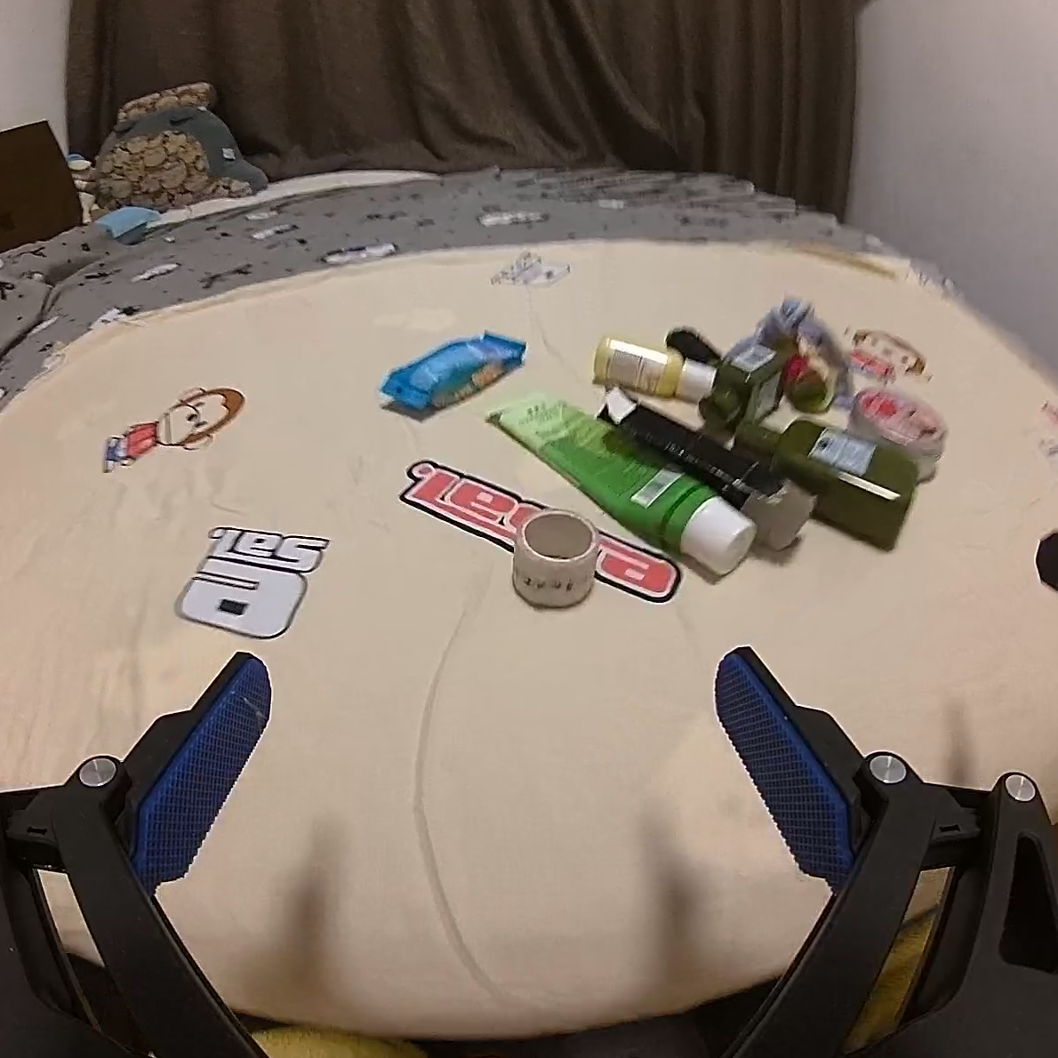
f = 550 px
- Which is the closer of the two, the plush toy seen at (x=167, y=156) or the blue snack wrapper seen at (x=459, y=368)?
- the blue snack wrapper
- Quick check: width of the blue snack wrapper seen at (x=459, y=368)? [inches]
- 1.5 in
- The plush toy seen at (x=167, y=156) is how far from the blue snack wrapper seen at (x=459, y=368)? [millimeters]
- 1508 mm
